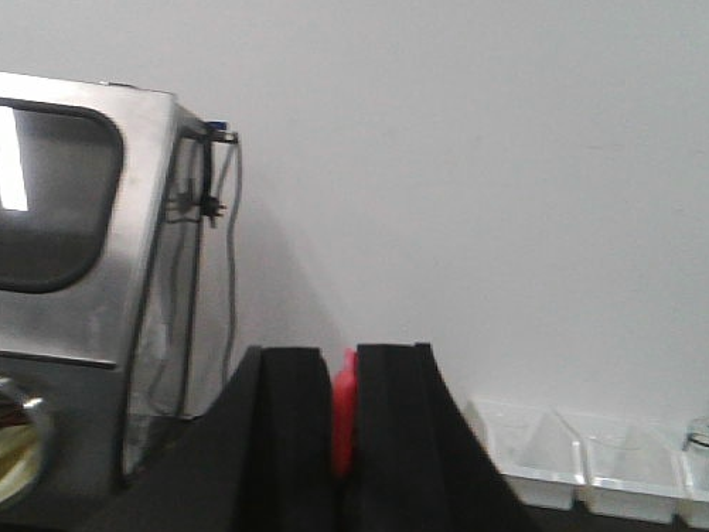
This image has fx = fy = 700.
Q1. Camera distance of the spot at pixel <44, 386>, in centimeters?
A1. 78.8 cm

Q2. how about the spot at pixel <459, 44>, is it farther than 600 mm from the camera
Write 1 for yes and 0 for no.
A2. 1

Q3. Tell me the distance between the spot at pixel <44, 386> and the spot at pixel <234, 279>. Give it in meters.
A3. 0.565 m

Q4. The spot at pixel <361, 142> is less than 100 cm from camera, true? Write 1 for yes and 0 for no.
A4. 0

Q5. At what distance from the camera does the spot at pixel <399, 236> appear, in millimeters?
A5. 1321 mm

